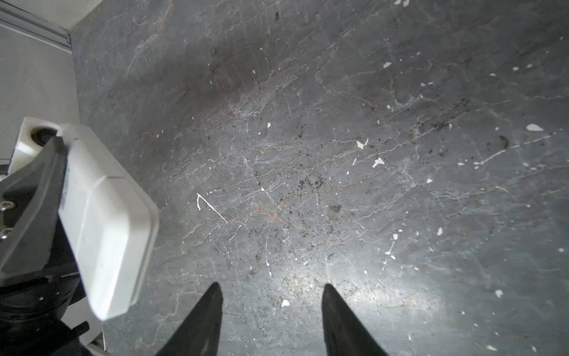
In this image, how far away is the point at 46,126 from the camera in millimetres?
182

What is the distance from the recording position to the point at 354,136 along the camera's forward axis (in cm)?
21.4

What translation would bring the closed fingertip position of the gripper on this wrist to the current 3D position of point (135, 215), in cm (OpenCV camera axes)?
(-5.7, -3.6, -1.0)

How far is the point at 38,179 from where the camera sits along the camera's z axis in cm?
12.6

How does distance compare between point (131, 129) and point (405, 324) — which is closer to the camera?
point (405, 324)

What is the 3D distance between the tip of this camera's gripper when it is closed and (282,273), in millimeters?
178

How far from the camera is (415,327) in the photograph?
19.9 centimetres

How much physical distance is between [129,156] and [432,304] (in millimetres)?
498

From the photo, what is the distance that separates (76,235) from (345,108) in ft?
0.775

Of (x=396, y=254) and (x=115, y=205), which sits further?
(x=396, y=254)

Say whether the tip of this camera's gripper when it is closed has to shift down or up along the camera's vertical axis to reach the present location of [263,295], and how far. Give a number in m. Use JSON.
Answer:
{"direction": "down", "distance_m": 0.099}

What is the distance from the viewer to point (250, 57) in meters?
0.262

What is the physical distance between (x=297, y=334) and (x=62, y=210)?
0.269m

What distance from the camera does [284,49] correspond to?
0.792 feet

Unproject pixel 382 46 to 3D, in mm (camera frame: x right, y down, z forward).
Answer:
(110, -124, 199)

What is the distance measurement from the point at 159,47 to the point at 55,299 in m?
0.344

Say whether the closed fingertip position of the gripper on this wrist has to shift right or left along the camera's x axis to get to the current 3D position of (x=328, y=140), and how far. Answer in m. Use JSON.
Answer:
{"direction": "right", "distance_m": 0.064}

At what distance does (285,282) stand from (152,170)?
291mm

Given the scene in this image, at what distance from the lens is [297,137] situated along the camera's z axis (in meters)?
0.241

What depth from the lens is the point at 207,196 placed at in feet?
1.007

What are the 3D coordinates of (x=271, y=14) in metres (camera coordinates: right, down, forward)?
(-0.002, -0.192, 0.247)

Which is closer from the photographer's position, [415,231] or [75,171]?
[75,171]

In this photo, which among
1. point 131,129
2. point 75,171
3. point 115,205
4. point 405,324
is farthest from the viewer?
point 131,129

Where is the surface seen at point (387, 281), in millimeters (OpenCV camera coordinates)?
(120, 101, 208)

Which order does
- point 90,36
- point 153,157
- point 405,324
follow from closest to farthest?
point 405,324
point 153,157
point 90,36

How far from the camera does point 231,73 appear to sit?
0.276 meters

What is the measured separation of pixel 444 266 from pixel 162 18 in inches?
19.43
